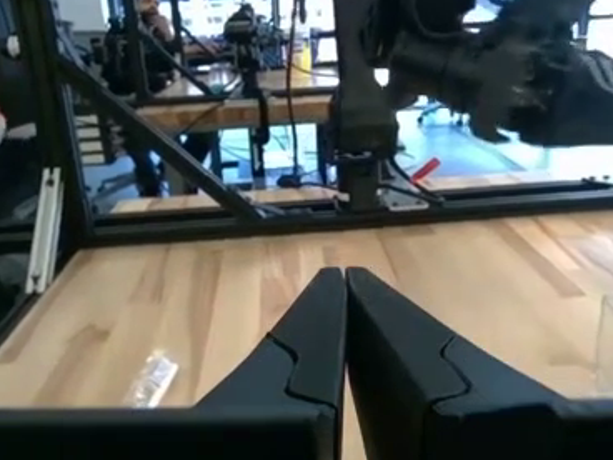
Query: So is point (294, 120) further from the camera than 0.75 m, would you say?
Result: Yes
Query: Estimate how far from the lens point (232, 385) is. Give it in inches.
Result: Approximately 2.5 in
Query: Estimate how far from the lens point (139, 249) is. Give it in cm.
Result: Approximately 65.5 cm
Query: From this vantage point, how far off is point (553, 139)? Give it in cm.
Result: Approximately 33.5 cm
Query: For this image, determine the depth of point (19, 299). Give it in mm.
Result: Approximately 555 mm
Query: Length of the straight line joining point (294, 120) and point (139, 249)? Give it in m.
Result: Approximately 1.031 m
